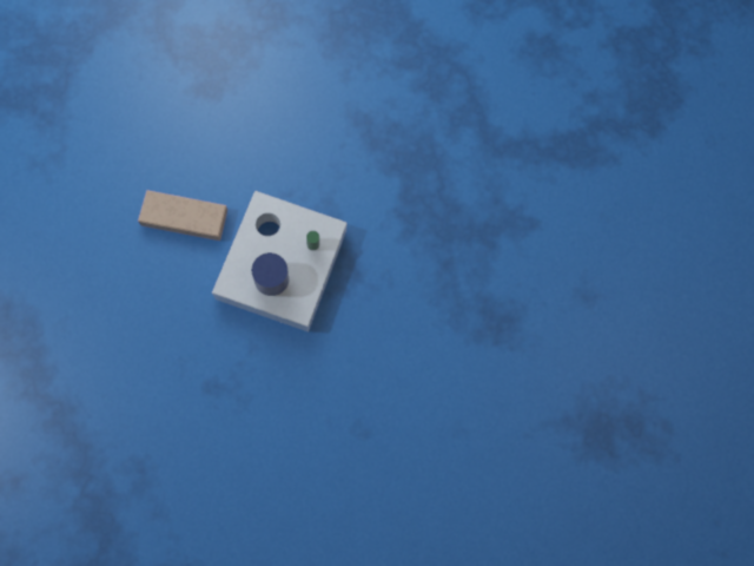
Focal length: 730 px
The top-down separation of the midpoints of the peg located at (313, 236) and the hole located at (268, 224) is 3 cm.
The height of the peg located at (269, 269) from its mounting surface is 2 cm.
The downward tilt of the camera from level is 74 degrees.
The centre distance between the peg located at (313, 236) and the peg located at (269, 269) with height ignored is 4 cm.
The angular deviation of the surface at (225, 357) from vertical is 90 degrees.
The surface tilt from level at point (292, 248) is 0 degrees.
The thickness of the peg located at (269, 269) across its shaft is 2 cm.
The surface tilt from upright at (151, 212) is 90 degrees.
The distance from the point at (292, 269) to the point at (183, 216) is 8 cm.
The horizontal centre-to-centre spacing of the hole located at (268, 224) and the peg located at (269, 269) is 4 cm.
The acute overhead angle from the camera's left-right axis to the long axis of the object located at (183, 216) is 10 degrees.
